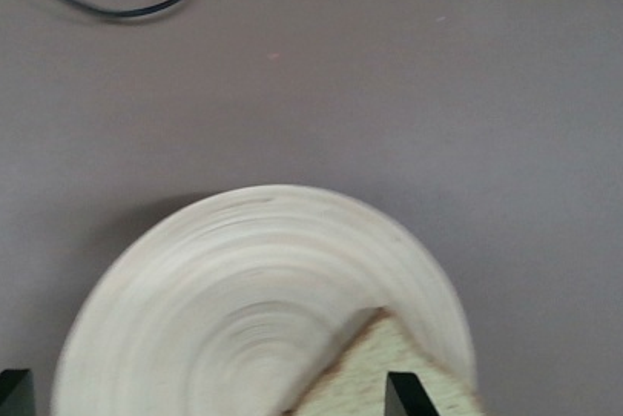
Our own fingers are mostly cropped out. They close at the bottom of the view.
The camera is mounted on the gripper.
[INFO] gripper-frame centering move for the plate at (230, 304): left: 0.2 cm, down: 4.9 cm
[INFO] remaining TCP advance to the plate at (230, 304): 25.9 cm
